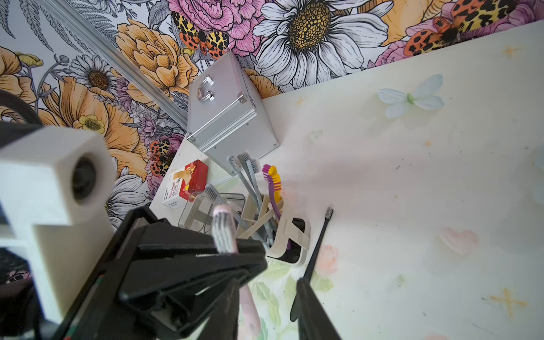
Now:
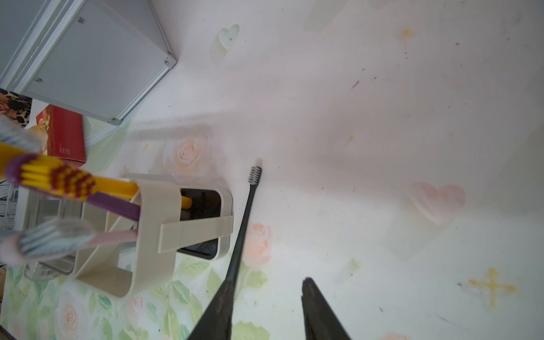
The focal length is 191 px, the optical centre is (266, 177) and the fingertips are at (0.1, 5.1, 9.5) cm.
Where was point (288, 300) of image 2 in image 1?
[349, 302]
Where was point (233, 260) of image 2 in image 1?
[308, 269]
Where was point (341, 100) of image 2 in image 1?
[388, 175]
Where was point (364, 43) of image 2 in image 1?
[402, 146]
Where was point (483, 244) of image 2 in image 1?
[496, 271]
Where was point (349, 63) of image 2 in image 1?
[393, 156]
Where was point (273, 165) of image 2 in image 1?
[341, 208]
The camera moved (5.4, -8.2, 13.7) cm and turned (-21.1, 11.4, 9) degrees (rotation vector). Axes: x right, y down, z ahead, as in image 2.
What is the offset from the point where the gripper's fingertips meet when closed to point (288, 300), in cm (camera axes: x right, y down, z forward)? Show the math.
Match in image 1: (349, 302)
Lens distortion: small
Corrected for the turn = (349, 302) rotated by (21.1, -11.4, -9) degrees = (309, 205)
Parallax in y = 205 - 300 = -95 px
Pixels from centre = 205 - 177 = 28 px
Depth = (focal length * move down - pixels from centre * move ahead) / parallax = (191 * (-8.2) - 28 * 13.7) / (-95) = (-1566.2 - 383.6) / (-95) = -1949.8 / (-95) = 20.5 cm
Right of the camera ≈ 2.4 cm
Down from the camera ≈ 12.3 cm
Offset = (right, down, depth) - fingertips = (2.4, 12.3, 20.5) - (0.1, 5.1, 9.5) = (2.3, 7.2, 11.0) cm
Between the fingers? no
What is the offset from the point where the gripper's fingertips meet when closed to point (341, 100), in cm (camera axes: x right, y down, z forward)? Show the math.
Match in image 1: (388, 175)
Lens distortion: small, but non-square pixels can throw off triangulation
Depth ≈ 20.1 cm
Right of the camera ≈ 7.9 cm
Down from the camera ≈ -7.6 cm
Offset = (right, down, depth) - fingertips = (7.9, -7.6, 20.1) - (0.1, 5.1, 9.5) = (7.8, -12.7, 10.6) cm
Between the fingers? no
